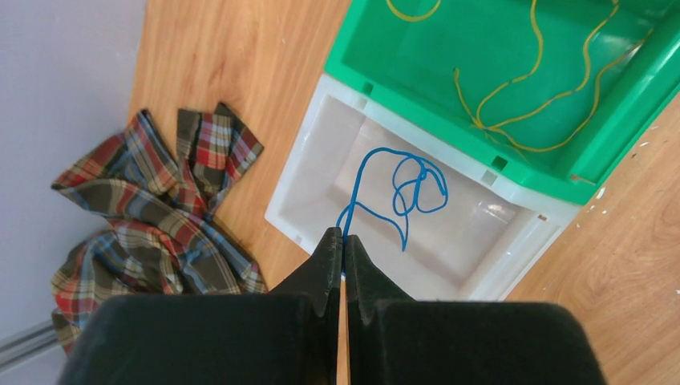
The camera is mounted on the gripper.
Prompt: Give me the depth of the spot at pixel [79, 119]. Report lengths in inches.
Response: Its depth is about 16.2 inches.

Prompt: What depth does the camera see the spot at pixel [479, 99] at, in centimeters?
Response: It's 25.4 centimeters away.

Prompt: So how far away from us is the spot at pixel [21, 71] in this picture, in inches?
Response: 13.5 inches, roughly.

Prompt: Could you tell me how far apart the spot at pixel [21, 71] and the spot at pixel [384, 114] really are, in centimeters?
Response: The distance is about 38.1 centimeters.

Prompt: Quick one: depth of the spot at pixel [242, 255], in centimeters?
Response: About 39.1 centimeters.

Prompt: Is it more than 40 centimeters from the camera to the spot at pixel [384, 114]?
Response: Nope

